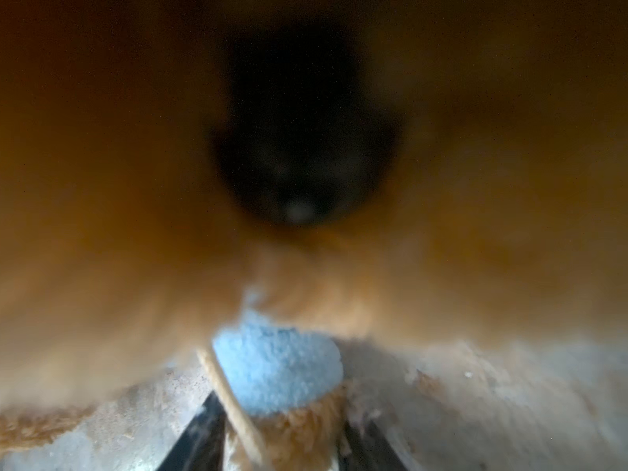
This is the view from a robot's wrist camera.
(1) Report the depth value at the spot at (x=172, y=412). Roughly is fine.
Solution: 0.13 m.
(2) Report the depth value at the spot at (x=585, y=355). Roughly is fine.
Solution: 0.08 m.
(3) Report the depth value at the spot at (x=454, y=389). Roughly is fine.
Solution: 0.09 m.
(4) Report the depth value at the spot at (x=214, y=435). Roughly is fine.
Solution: 0.06 m.
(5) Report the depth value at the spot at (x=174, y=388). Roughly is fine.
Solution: 0.13 m.
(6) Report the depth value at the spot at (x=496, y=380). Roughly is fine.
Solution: 0.09 m.
